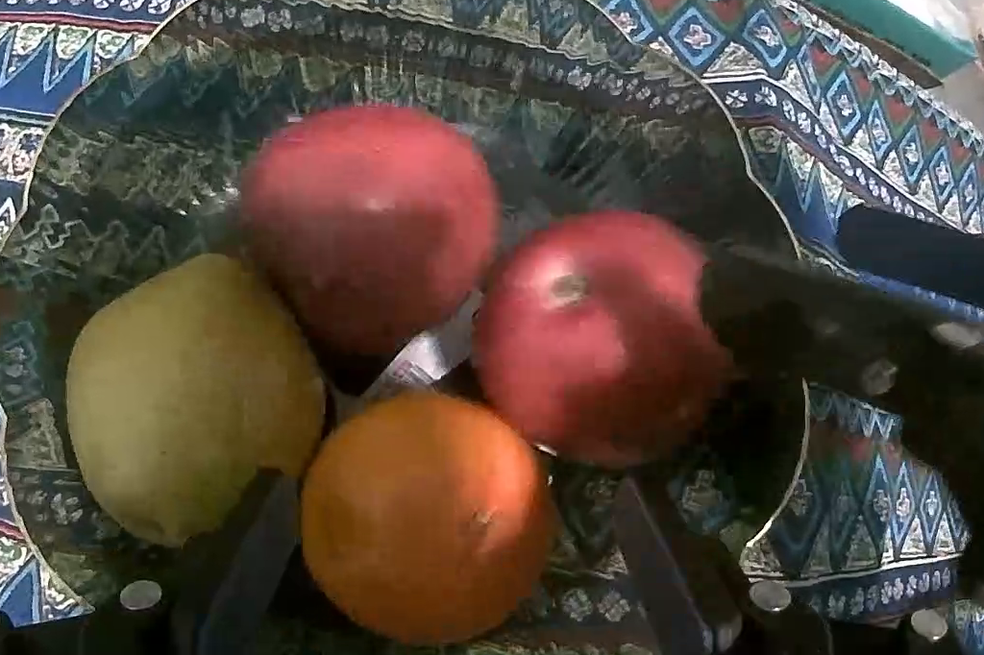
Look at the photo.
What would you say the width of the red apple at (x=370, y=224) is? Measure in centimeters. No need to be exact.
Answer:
Just about 6 centimeters.
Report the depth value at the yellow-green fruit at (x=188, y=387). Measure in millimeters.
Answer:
Around 121 millimeters.
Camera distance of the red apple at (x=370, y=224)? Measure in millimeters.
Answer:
Roughly 135 millimeters from the viewpoint.
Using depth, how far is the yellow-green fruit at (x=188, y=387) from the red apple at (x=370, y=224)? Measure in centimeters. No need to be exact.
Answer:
Roughly 6 centimeters.
